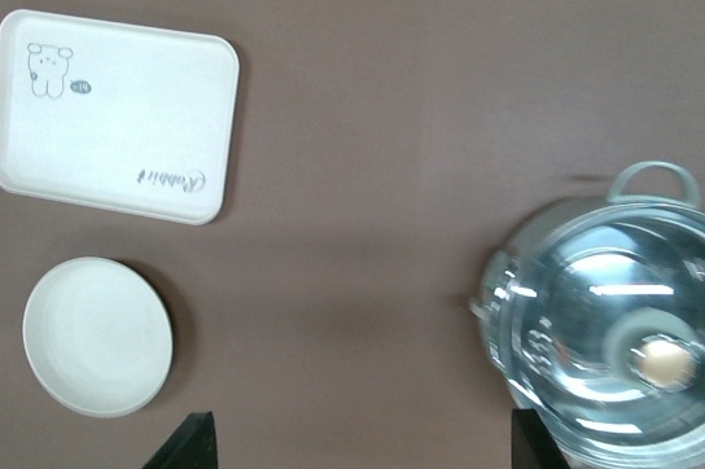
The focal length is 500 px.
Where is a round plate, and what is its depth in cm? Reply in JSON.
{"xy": [97, 336], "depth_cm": 62.5}
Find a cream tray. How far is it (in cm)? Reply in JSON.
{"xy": [109, 118], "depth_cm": 59.0}
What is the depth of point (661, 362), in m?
0.40
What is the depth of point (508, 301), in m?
0.47
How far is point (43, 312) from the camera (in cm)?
61.6
